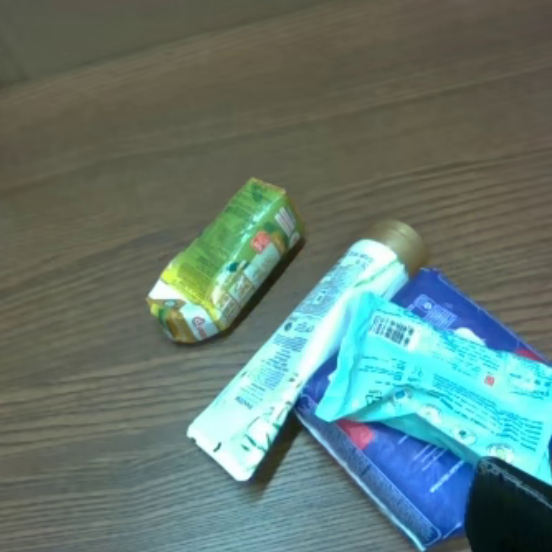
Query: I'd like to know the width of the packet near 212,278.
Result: About 59mm
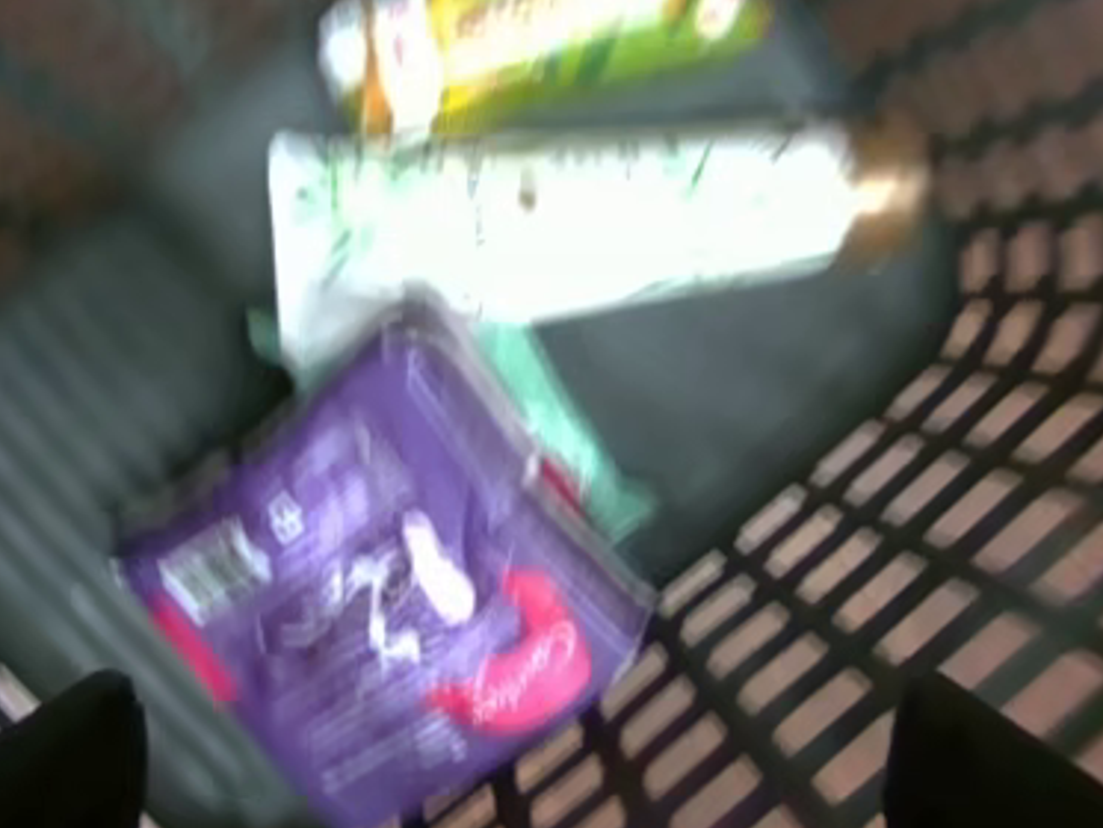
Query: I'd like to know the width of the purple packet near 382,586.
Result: About 116mm
